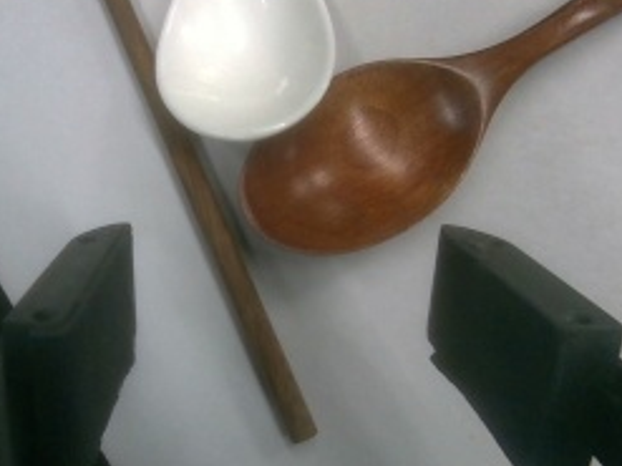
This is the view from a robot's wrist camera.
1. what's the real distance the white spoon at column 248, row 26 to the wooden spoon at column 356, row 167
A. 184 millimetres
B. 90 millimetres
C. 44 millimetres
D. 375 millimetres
C. 44 millimetres
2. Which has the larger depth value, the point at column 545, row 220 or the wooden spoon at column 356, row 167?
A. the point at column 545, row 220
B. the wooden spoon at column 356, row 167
A. the point at column 545, row 220
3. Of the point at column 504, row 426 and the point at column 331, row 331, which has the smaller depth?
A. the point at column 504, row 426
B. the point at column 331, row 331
A. the point at column 504, row 426
